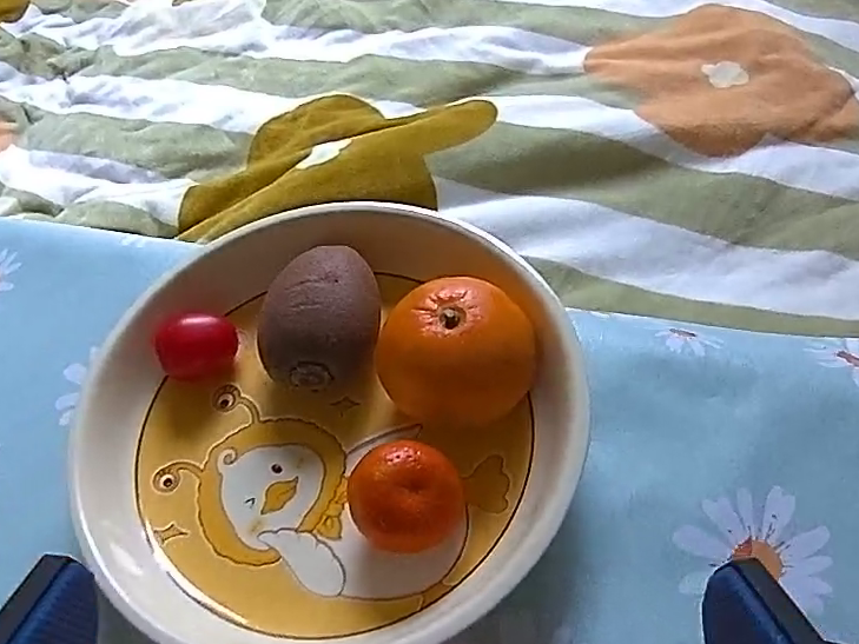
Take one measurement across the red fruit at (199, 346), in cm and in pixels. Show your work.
Real size ~ 3.6 cm
Endpoints: (154, 346), (238, 346)
Apparent size = 238 - 154 = 84 px
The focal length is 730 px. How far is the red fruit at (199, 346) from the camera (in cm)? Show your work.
Distance from the camera = focal length * real size / apparent size = 730 * 3.6 / 84 = 31.3 cm
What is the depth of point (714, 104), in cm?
60.6
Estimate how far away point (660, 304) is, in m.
0.516
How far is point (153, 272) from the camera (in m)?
0.363
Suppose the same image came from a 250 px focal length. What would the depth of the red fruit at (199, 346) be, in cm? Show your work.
Distance from the camera = focal length * real size / apparent size = 250 * 3.6 / 84 = 10.7 cm
